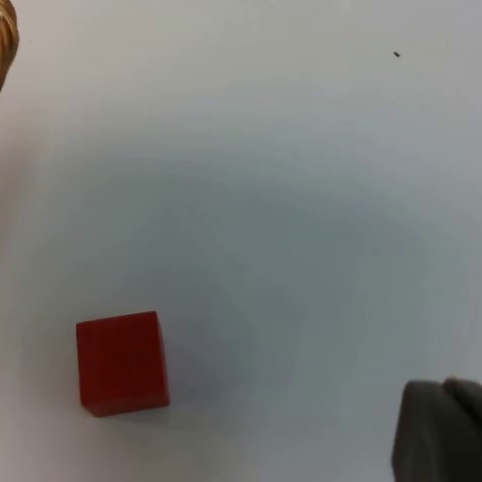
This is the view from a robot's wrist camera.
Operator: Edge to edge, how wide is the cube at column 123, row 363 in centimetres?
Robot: Approx. 5.0 cm.
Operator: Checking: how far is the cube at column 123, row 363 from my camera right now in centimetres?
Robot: Approx. 35.7 cm.
